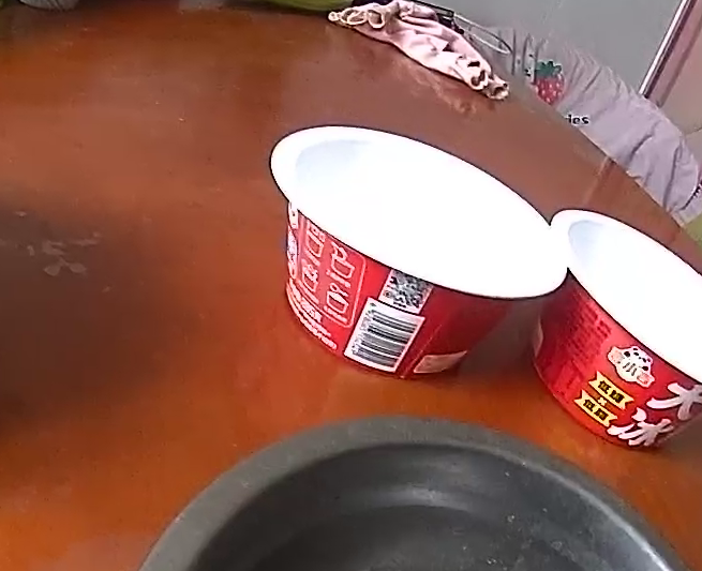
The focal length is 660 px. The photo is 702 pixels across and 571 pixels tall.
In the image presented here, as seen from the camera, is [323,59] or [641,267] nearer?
[641,267]

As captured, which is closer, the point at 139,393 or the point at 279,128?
the point at 139,393

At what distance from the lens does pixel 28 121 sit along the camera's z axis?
32.1cm

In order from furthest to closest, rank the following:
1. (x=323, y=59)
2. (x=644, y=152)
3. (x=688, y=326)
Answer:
1. (x=644, y=152)
2. (x=323, y=59)
3. (x=688, y=326)

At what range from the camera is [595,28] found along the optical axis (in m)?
1.488

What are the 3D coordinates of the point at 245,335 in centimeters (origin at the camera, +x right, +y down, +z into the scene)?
(-3.6, 1.7, 22.7)

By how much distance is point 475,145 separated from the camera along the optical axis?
0.483m

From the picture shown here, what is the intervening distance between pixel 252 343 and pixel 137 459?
6.6 centimetres

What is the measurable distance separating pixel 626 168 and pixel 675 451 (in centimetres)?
119.5

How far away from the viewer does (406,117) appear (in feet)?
1.590

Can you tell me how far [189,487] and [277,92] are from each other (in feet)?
1.099

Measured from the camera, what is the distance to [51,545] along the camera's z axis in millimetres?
141

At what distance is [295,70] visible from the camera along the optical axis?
49.8cm

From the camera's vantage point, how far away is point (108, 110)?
352mm

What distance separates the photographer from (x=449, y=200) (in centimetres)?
27.7

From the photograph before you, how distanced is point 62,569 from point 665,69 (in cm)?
190.1

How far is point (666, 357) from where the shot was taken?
0.679ft

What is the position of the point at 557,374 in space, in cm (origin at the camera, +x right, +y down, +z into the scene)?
(8.3, 3.2, 25.2)

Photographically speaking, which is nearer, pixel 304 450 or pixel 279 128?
pixel 304 450

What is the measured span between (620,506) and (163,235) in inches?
7.81

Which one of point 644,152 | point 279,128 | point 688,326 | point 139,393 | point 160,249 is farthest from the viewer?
point 644,152

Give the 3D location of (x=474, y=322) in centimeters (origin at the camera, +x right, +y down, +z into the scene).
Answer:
(4.1, 1.1, 21.7)

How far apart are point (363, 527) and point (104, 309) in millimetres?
124
